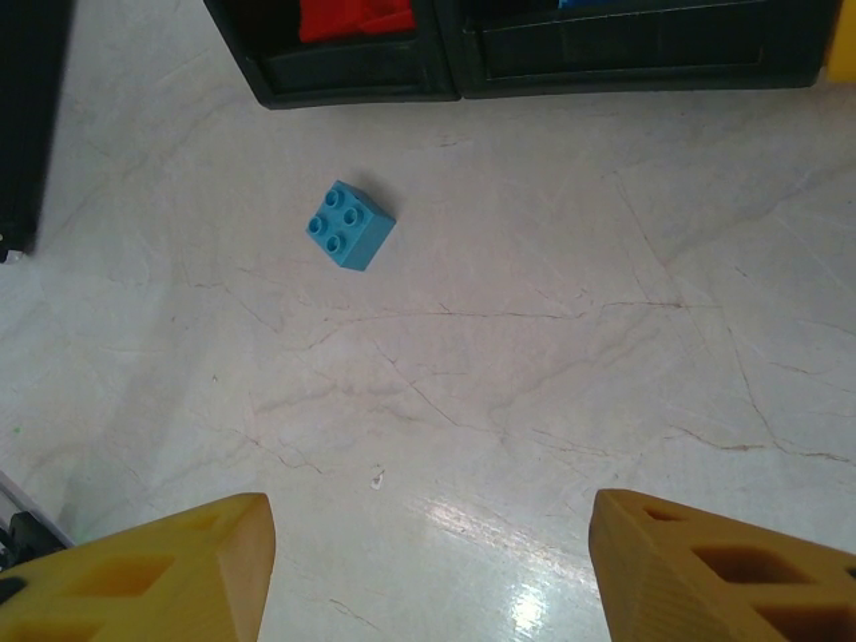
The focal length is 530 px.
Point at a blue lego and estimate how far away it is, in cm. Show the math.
Location: (349, 226)
Endpoints: (320, 208), (379, 247)
Size in pixels = √((379 - 320)² + (247 - 208)²) = 71 px
Real size ≈ 3.6 cm
Distance from the camera = focal length · real size / size in pixels = 530 · 3.6 / 71 = 26.9 cm
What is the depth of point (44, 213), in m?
0.471
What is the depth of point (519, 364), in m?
0.226
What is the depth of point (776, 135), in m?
0.180
